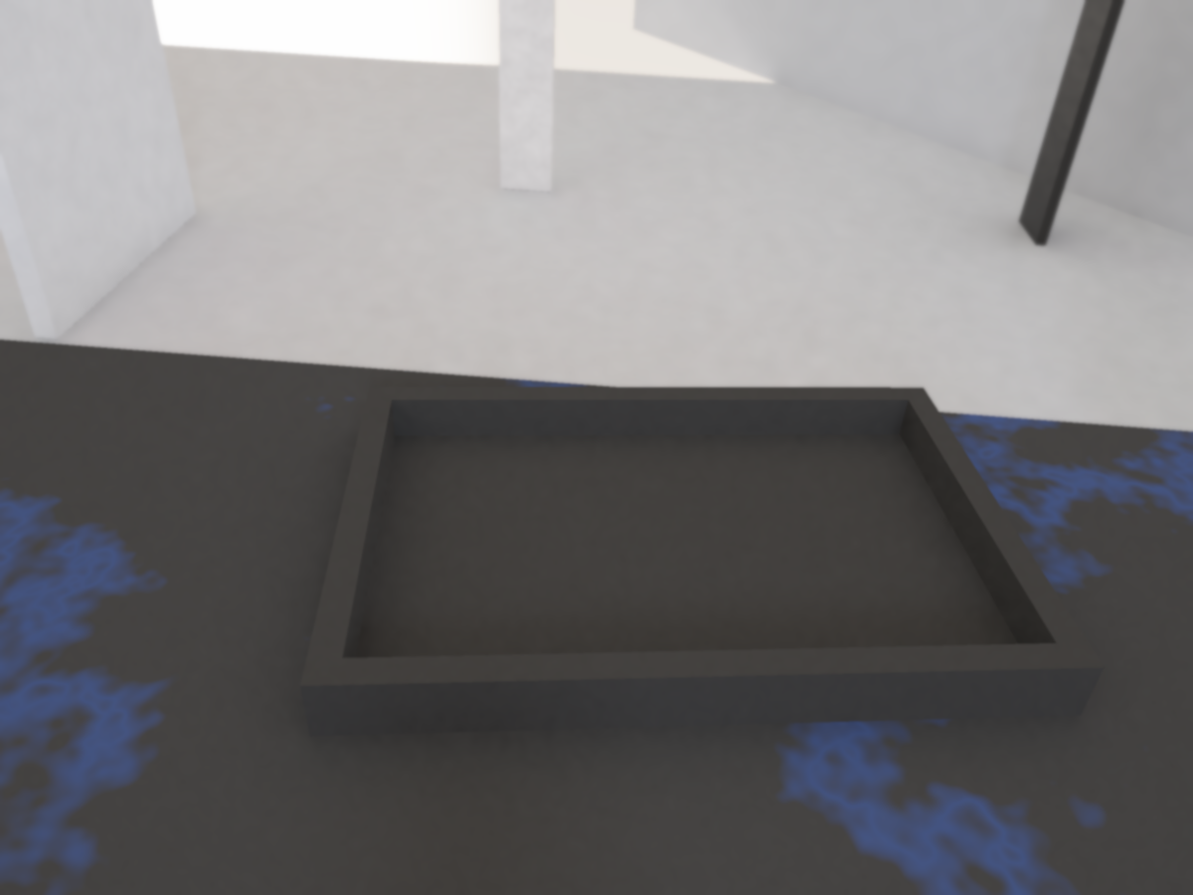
the surface at (254, 296) distance from lens - 2.41 m
depth to the surface at (764, 359) - 2.26 m
the surface at (110, 388) observed depth - 0.32 m
